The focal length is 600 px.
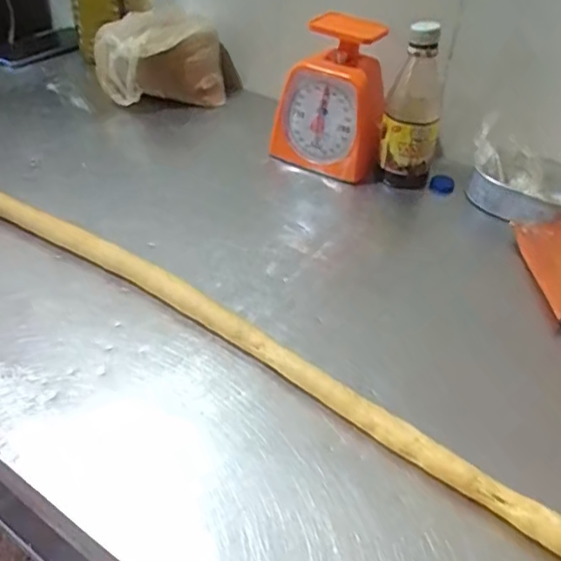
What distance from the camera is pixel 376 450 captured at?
0.428 meters

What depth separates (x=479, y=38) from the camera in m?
0.683

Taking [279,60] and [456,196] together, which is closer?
[456,196]

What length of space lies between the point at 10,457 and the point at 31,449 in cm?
1.4

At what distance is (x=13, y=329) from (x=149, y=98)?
1.415 ft

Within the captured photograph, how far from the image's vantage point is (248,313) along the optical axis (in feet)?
1.762

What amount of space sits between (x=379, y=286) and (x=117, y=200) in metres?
0.413

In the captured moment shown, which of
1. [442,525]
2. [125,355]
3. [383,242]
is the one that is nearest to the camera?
[442,525]

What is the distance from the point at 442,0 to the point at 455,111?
0.443ft

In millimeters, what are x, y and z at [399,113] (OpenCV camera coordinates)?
(129, -181, 650)

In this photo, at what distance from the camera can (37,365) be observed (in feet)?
1.549

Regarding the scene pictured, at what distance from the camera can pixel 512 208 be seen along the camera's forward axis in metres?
0.643

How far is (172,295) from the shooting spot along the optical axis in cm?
53.8

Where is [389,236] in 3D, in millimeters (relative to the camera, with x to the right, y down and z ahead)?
(120, -48, 657)

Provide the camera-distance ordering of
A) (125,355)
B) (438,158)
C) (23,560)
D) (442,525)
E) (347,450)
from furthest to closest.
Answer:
(23,560), (438,158), (125,355), (347,450), (442,525)

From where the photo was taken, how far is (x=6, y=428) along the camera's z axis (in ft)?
1.412

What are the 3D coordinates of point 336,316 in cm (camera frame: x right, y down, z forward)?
(5.1, 3.3, 54.4)

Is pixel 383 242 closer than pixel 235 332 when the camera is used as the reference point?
No

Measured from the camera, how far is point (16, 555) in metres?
1.107

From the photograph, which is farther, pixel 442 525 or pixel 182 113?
pixel 182 113

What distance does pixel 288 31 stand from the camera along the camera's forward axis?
0.878m

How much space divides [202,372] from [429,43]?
0.400 meters

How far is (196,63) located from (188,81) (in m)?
0.034
